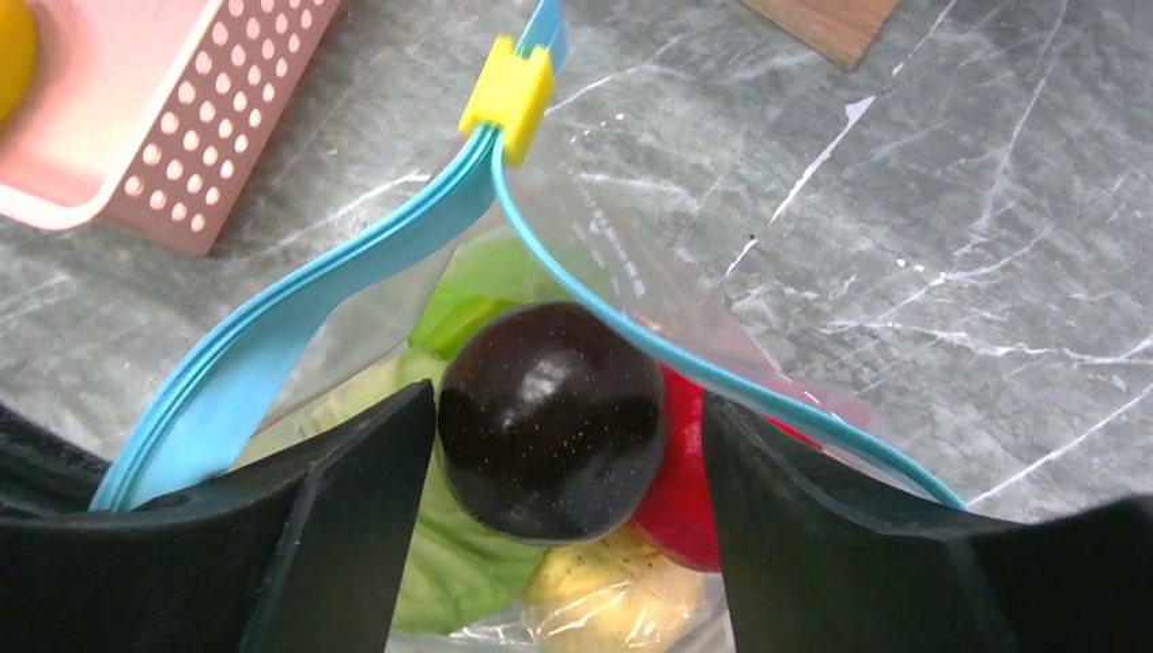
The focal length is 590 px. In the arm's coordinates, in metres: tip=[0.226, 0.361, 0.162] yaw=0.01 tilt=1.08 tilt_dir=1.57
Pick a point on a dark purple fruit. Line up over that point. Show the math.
Dark purple fruit: pixel (549, 452)
Spot straight below the gripper: (564, 397)
Offset right in the picture ~ -0.003 m
Offset up in the picture ~ -0.014 m
Picture right, in the arm's axes = (cos(yaw), sin(yaw)) = (cos(0.01), sin(0.01)) = (1.000, 0.010)
Picture up, in the arm's axes = (-sin(yaw), cos(yaw)) = (-0.010, 1.000)
Move = offset right * picture right + offset up * picture up = -0.003 * (1.000, 0.010) + (-0.014) * (-0.010, 1.000) = (-0.003, -0.014) m
New position = tip + move = (0.226, 0.361) + (-0.003, -0.014) = (0.223, 0.347) m
Distance to move = sqrt((-0.003)**2 + (-0.014)**2) = 0.014 m
Lined up already (within 0.02 m)? 0.014 < 0.02, so yes
